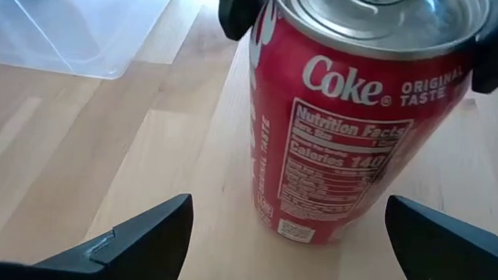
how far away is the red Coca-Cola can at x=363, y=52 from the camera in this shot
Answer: About 68 millimeters.
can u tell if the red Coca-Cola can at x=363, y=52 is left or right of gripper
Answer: Right.
